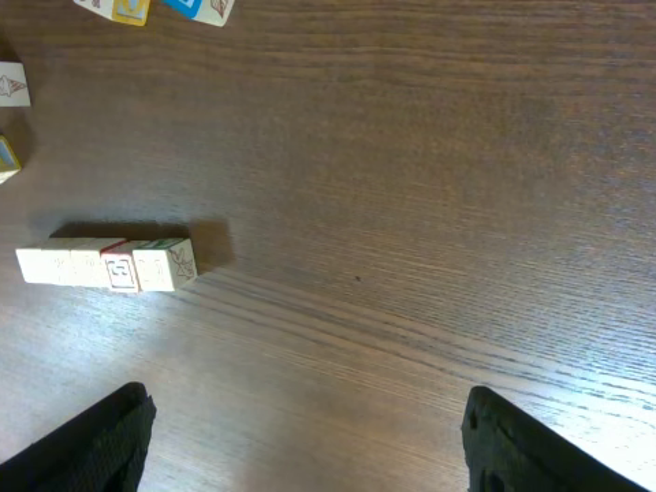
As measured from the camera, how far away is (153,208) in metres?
0.319

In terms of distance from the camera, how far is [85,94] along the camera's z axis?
309 mm

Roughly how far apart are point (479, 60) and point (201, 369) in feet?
0.957

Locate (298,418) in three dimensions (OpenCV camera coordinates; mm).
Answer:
(-22, 131, 334)

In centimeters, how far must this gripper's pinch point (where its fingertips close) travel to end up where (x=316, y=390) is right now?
23.6

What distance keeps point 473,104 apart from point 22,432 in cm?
55.9

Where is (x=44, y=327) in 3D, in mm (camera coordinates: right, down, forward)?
(-270, 77, 406)

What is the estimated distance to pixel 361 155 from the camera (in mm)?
258

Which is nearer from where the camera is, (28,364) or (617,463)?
(617,463)

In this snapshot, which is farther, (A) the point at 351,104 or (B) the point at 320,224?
(B) the point at 320,224

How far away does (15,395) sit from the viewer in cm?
45.8

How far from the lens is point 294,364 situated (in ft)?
1.051

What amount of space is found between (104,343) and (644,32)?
42.5 centimetres

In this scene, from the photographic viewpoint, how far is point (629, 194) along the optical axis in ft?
0.729

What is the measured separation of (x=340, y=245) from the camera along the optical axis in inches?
11.02

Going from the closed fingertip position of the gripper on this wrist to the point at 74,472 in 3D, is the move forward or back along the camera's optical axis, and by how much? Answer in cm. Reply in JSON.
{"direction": "back", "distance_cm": 3.1}

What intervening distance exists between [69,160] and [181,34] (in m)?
0.142

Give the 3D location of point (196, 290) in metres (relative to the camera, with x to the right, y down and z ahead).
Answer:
(-0.100, 0.033, 0.330)

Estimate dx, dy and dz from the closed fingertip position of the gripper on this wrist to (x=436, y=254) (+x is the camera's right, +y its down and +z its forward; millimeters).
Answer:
(68, -29, 167)

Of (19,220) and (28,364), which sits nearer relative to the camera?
(19,220)

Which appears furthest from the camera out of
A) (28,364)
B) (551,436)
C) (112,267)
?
(28,364)

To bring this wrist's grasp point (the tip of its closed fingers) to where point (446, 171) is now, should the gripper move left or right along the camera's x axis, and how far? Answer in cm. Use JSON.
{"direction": "right", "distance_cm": 7.0}

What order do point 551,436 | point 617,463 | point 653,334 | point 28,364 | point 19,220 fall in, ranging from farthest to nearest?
point 28,364 → point 19,220 → point 617,463 → point 653,334 → point 551,436

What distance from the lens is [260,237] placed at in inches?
11.69

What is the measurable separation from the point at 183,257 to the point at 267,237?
0.063m

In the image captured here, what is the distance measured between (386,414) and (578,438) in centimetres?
11.5

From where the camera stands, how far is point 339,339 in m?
0.301
